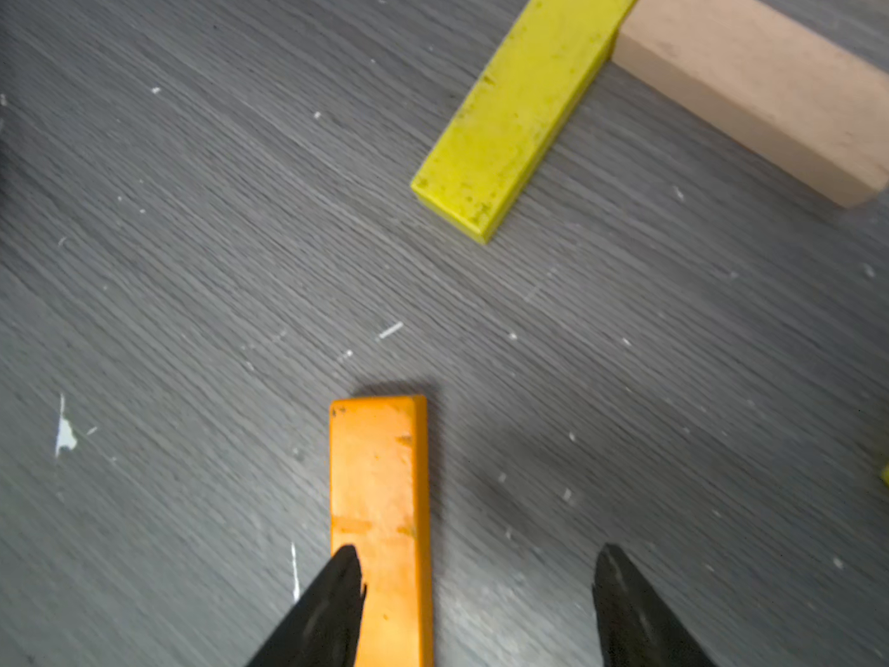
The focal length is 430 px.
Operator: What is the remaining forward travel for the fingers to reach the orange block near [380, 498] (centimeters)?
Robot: Around 2.7 centimeters forward.
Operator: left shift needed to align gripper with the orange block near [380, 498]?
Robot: yes
